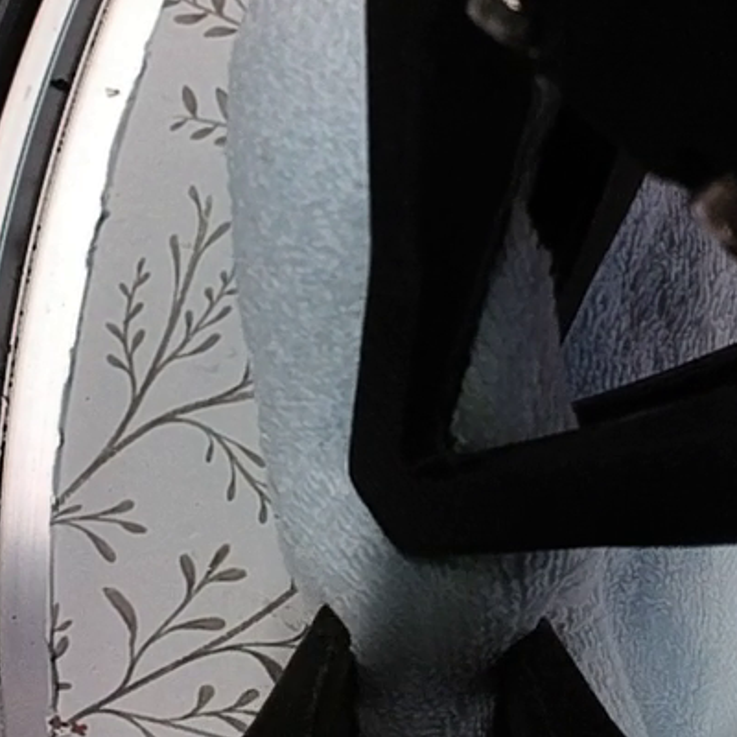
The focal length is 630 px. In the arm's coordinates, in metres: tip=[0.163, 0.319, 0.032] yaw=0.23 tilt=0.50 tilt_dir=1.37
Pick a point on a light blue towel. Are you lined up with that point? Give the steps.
Light blue towel: pixel (669, 636)
Spot straight below the gripper: (429, 627)
Gap right in the image: about 0.053 m
Gap up in the image: about -0.016 m
Image right, in the arm's axes = (cos(yaw), sin(yaw)) = (cos(0.23), sin(0.23)) = (0.974, 0.228)
Image up, in the arm's axes = (-sin(yaw), cos(yaw)) = (-0.228, 0.974)
Move = gap right * image right + gap up * image up = 0.053 * (0.974, 0.228) + (-0.016) * (-0.228, 0.974) = (0.055, -0.004) m
New position = tip + move = (0.163, 0.319) + (0.055, -0.004) = (0.218, 0.315) m
Distance to move = sqrt(0.055^2 + (-0.004)^2) = 0.055 m
Lined up (within 0.02 m)? 0.055 >= 0.02, so no
